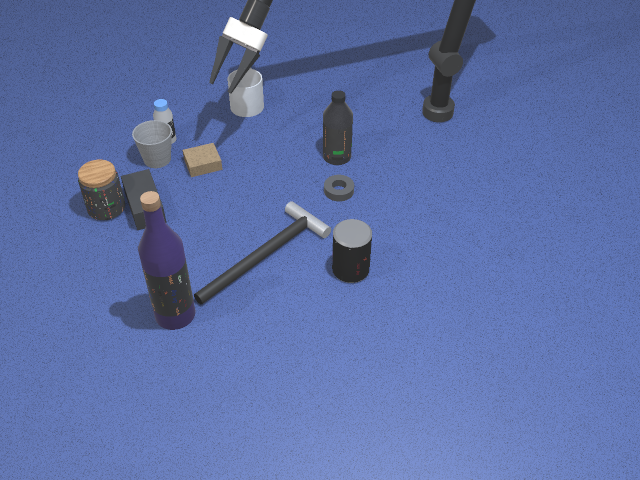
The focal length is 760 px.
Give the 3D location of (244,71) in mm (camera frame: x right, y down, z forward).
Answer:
(-155, -347, 1558)

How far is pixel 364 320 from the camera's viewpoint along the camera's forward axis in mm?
1419

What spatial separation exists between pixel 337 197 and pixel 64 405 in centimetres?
69.3

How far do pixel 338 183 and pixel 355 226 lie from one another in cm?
25.5

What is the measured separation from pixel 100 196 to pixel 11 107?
0.510 m

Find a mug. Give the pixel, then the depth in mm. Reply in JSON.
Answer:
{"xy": [247, 97], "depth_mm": 1802}

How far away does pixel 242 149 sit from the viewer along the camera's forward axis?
1.759 m

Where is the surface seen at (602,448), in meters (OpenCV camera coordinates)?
(0.463, 0.342, 1.240)

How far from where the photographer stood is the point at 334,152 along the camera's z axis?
1.695m

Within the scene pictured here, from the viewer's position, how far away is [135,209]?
155.1cm

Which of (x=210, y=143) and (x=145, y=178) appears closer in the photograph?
(x=145, y=178)

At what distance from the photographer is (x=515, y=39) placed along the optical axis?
2.086m

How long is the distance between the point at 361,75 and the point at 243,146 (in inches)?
16.01

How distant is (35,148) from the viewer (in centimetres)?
175.9

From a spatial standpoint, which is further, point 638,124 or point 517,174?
point 638,124

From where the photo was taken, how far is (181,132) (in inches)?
70.92

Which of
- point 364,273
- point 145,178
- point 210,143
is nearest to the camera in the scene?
point 364,273

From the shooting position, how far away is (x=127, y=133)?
5.899ft
